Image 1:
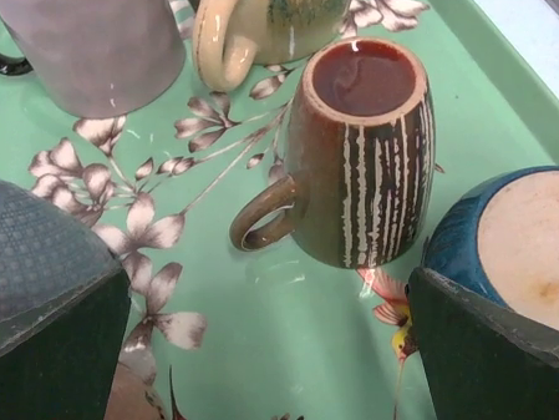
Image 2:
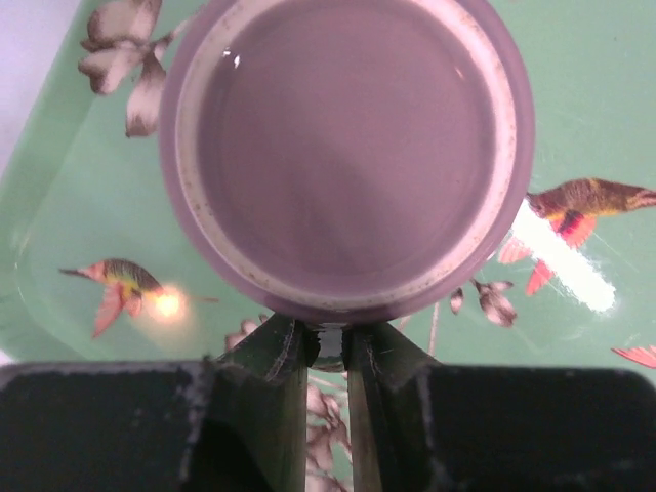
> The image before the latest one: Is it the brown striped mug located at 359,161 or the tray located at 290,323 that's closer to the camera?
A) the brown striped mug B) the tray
A) the brown striped mug
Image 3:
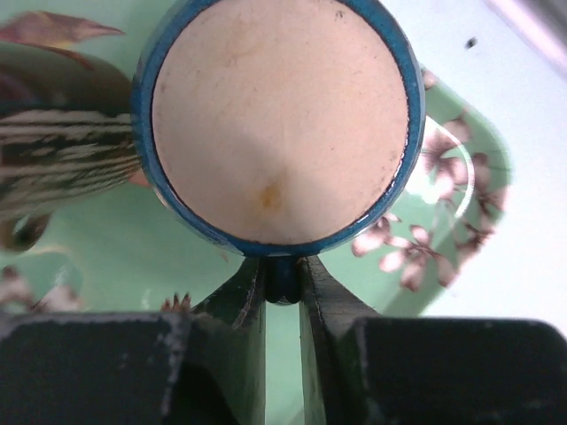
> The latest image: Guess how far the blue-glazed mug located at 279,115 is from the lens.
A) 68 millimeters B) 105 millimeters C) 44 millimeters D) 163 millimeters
B) 105 millimeters
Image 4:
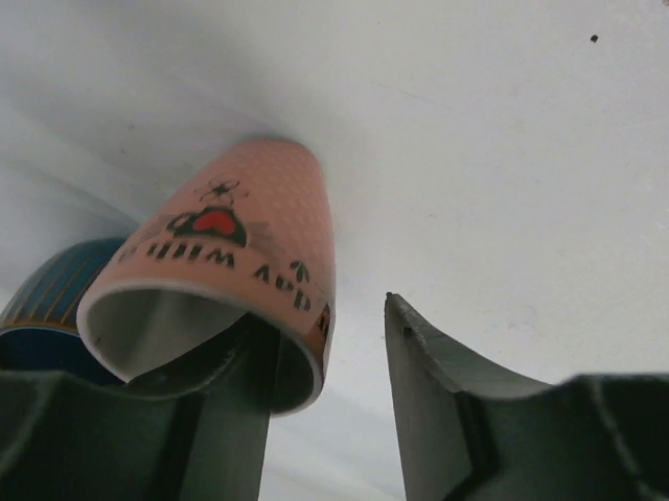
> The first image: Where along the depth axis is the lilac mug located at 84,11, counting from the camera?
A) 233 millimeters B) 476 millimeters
A) 233 millimeters
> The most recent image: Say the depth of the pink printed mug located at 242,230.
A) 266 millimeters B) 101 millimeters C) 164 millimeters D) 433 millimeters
B) 101 millimeters
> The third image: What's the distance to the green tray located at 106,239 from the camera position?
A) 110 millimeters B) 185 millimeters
B) 185 millimeters
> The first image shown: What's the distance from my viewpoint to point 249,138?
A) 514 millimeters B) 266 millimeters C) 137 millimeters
B) 266 millimeters
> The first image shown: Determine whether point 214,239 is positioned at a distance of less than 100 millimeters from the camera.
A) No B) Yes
A) No
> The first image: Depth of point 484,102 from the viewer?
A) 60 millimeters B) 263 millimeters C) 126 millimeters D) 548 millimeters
B) 263 millimeters
